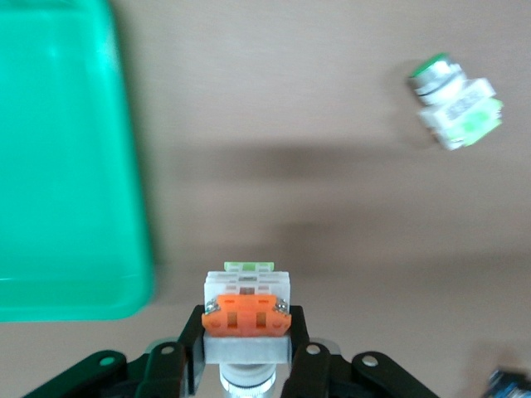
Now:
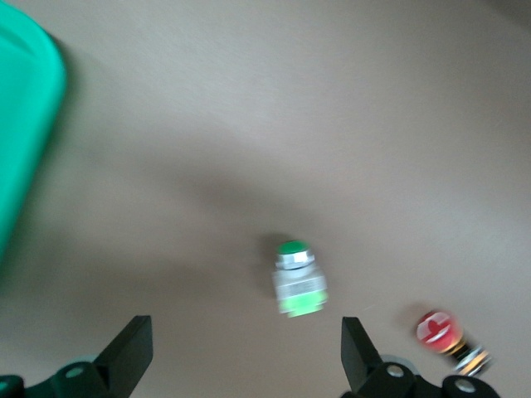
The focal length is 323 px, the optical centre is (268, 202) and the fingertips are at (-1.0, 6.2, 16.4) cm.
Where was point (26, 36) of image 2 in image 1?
out of view
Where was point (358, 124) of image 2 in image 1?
out of view
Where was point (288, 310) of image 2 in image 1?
[458, 140]
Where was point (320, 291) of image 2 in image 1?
[490, 97]
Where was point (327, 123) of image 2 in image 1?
out of view
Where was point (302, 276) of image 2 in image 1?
[456, 93]
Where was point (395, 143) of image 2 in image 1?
out of view
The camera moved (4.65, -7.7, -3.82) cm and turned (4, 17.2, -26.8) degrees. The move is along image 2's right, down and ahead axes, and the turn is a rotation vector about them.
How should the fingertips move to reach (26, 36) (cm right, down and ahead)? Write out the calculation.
In image 1: out of view, so can't triangulate
Depth by eye ~ 21.5 cm
Right of the camera ~ -16.3 cm
Down from the camera ~ -11.2 cm
From the fingertips = (right, down, depth) - fingertips = (-16.3, -11.2, 21.5) - (-1.0, 6.2, 16.4) = (-15.3, -17.4, 5.1) cm
Between the fingers? no
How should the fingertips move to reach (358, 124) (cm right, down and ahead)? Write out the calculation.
In image 1: out of view, so can't triangulate
Depth by eye ~ 28.1 cm
Right of the camera = (x - centre x) * depth / focal length = (358 - 268) * 28.1 / 323 = 7.8 cm
Down from the camera = (y - centre y) * depth / focal length = (124 - 202) * 28.1 / 323 = -6.8 cm
From the fingertips = (right, down, depth) - fingertips = (7.8, -6.8, 28.1) - (-1.0, 6.2, 16.4) = (8.8, -13.0, 11.7) cm
Between the fingers? no
